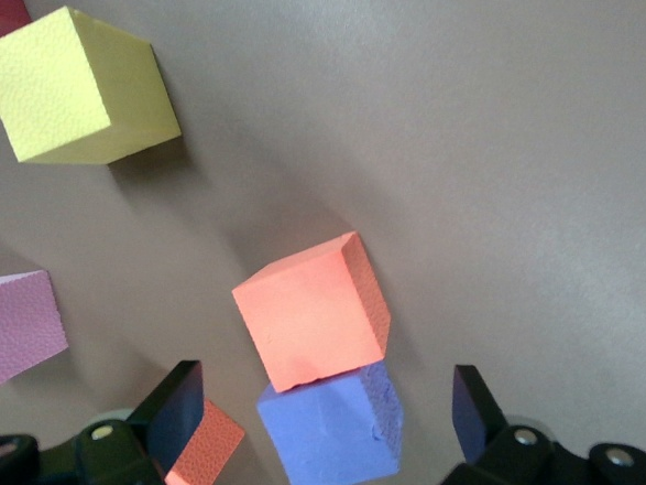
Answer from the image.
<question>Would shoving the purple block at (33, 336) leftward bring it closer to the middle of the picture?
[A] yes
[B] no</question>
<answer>B</answer>
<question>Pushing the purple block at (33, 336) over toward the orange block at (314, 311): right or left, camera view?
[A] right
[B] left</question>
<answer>A</answer>
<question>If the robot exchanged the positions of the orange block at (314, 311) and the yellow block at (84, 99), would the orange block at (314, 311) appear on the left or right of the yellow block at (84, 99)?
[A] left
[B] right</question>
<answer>A</answer>
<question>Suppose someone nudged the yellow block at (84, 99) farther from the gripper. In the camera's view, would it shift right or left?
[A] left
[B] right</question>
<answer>A</answer>
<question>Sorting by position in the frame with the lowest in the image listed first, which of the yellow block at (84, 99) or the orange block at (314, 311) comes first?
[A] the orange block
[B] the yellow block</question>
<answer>A</answer>
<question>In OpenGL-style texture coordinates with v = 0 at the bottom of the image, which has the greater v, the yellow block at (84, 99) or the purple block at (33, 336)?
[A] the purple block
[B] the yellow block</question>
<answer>B</answer>
